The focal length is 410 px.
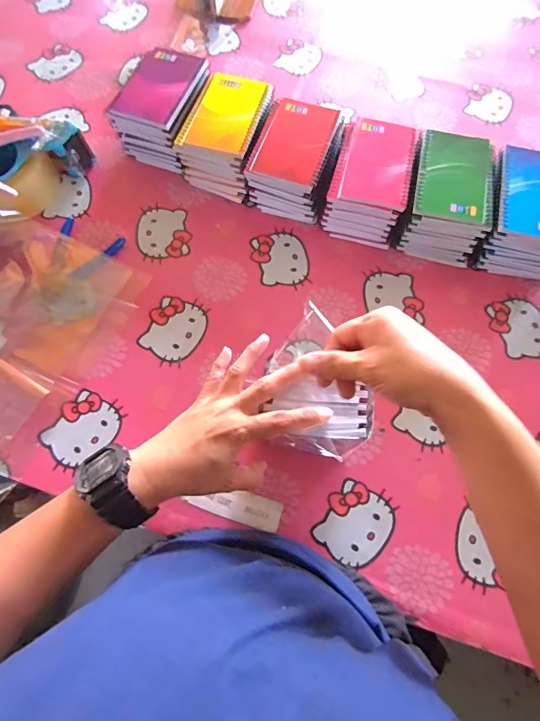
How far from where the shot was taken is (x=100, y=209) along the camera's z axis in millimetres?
571

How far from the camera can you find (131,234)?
0.56 m

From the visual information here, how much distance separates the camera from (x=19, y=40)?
669 mm

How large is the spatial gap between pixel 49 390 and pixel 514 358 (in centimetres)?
55.4

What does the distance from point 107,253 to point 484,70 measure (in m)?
0.67

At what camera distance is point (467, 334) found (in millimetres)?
507

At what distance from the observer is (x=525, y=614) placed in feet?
0.88

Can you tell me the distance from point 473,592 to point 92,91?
858 millimetres

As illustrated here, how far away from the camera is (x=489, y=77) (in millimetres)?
638

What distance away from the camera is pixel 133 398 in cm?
49.3

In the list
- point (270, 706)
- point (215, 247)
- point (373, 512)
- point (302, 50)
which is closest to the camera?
point (270, 706)

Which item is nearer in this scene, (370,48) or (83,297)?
(83,297)

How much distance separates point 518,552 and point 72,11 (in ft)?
3.22

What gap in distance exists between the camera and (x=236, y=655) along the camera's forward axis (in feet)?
0.70

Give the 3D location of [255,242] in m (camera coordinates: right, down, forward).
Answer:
(-0.020, -0.160, 0.550)

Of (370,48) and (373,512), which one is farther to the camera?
(370,48)

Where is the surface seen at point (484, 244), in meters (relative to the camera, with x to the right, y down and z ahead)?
(0.268, -0.146, 0.499)

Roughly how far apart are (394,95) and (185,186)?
1.213 ft

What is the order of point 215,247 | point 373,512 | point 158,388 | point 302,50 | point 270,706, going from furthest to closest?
point 302,50, point 215,247, point 158,388, point 373,512, point 270,706

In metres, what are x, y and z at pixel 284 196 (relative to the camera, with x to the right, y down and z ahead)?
(0.019, -0.218, 0.534)

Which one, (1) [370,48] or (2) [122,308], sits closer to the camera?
(2) [122,308]

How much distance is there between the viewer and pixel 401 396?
0.886ft

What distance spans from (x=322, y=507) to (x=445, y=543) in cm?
13.3
